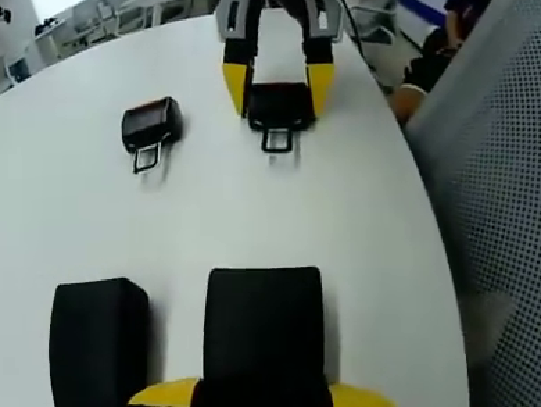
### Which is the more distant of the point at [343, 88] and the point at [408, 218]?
The point at [343, 88]

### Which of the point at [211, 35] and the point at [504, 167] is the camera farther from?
The point at [211, 35]

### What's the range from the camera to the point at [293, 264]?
0.159 meters

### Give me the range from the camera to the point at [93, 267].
0.164 meters

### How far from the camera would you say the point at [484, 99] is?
0.167 meters

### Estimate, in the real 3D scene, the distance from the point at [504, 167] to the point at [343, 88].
0.172 meters

